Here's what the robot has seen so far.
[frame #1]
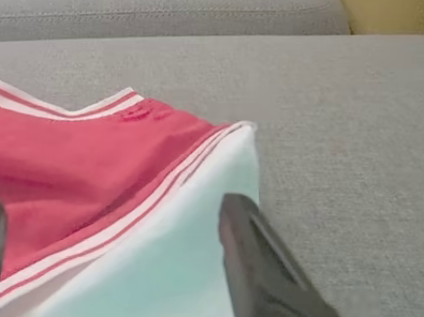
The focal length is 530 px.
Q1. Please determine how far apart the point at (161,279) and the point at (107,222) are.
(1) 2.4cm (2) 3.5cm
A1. 2

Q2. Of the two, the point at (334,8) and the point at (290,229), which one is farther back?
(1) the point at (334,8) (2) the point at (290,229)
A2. 1

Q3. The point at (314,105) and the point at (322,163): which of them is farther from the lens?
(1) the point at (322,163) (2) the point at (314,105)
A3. 2

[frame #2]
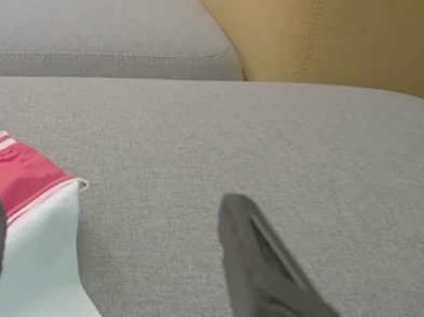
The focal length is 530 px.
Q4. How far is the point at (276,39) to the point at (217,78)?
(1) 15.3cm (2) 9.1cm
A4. 2

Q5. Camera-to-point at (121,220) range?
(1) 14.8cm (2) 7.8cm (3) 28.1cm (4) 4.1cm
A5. 3

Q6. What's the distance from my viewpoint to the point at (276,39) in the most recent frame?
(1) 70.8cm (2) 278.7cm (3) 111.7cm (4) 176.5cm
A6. 1

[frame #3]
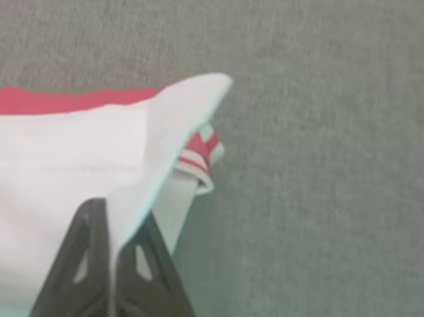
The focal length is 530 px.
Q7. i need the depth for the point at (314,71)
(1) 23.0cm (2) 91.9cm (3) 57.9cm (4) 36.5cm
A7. 1

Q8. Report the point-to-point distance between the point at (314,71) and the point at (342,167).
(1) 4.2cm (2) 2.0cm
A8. 1

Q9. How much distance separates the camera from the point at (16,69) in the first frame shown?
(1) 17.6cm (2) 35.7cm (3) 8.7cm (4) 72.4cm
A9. 2

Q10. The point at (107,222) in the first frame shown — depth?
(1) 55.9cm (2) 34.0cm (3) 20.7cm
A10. 3

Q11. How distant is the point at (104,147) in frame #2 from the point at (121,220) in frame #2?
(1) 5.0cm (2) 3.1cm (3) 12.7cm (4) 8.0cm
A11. 4

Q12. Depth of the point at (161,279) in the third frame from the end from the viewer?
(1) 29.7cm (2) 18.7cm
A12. 2

